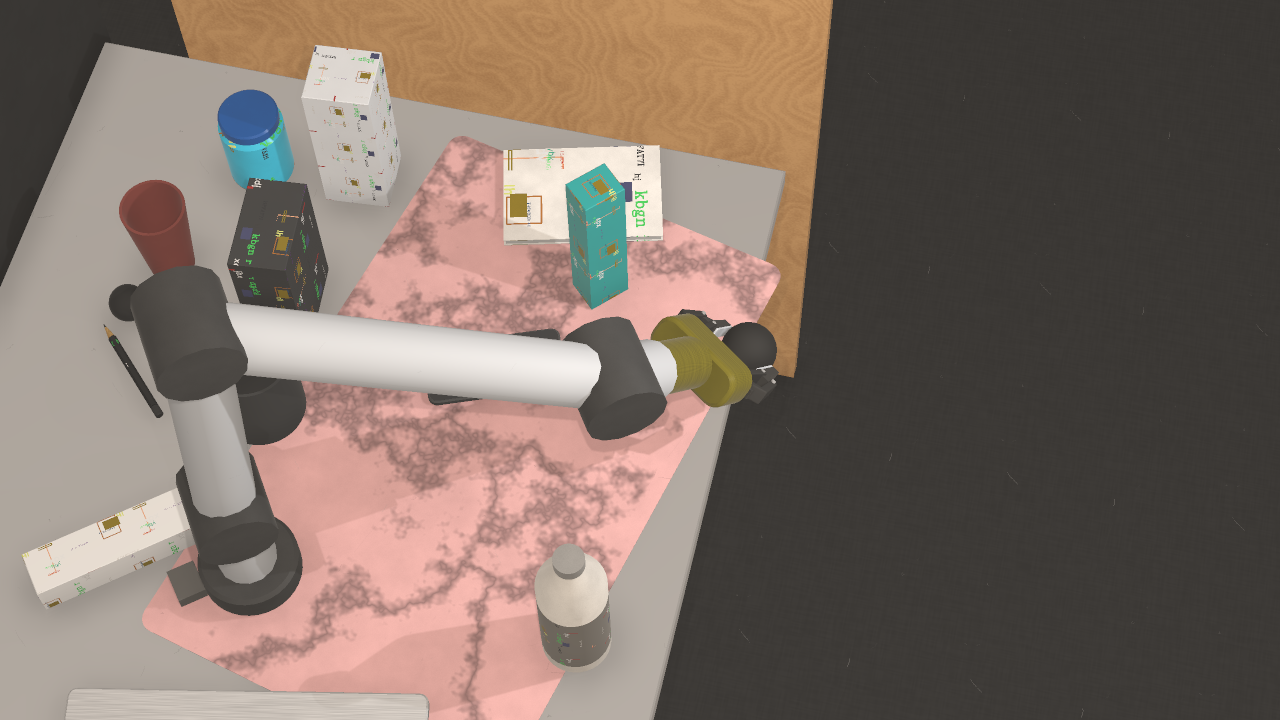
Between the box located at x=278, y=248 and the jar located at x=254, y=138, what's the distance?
19 cm
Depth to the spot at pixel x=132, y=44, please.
360 cm
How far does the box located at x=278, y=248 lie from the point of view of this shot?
225 cm
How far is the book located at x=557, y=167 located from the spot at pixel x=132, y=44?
136 cm
